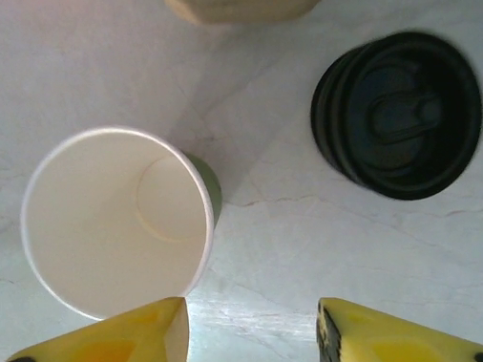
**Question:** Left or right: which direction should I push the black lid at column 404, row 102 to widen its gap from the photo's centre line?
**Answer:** Right.

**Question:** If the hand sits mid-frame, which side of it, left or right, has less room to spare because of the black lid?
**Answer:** Right.

